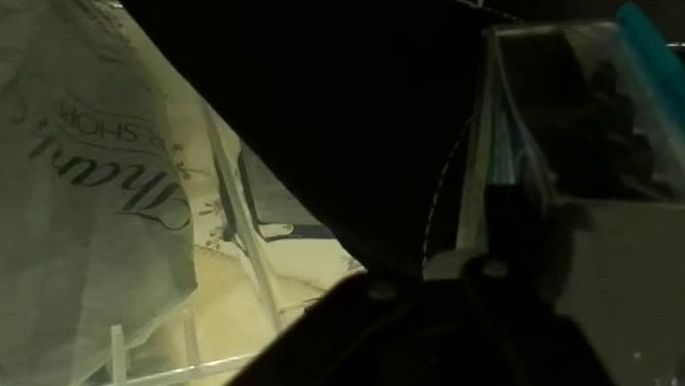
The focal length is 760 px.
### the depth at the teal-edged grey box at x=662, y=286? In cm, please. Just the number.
12.9

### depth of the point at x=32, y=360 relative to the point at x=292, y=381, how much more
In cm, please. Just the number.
22.5

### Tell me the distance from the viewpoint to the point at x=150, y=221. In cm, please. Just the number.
43.7

